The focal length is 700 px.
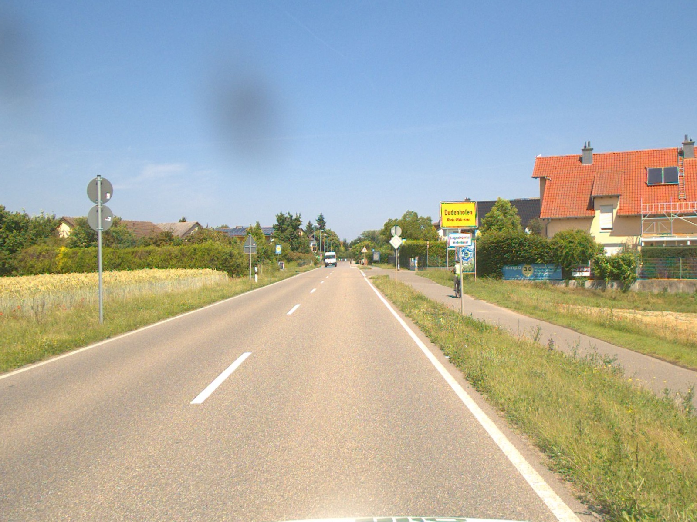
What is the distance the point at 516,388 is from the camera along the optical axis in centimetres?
754

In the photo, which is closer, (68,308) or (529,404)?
(529,404)

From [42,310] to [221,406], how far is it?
13234 mm

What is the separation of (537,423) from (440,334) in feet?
22.0

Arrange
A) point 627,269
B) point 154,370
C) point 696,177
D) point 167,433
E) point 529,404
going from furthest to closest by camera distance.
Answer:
point 696,177
point 627,269
point 154,370
point 529,404
point 167,433

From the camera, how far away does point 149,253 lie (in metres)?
59.0

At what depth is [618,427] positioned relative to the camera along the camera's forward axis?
6.23 meters

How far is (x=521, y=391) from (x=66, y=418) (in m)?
4.65

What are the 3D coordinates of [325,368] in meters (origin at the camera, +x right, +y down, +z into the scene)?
(-0.32, 1.46, 10.01)

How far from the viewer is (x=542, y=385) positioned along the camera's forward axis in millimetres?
7584

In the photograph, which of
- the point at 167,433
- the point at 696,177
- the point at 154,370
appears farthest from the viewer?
the point at 696,177

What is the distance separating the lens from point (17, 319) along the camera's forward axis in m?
16.5

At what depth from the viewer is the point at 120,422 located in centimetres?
689

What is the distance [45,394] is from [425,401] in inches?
180

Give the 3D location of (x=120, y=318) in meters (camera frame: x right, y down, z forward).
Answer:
(-6.09, 1.46, 19.01)

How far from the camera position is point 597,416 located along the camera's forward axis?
21.8ft

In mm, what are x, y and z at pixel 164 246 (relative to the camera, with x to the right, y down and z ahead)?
(-16346, -1198, 63075)

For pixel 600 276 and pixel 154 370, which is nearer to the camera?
pixel 154 370

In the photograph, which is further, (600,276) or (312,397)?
(600,276)

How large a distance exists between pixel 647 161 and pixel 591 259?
43.2 feet

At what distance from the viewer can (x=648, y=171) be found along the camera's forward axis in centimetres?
5493

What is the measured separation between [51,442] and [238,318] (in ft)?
41.4

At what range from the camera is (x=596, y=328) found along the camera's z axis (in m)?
19.1
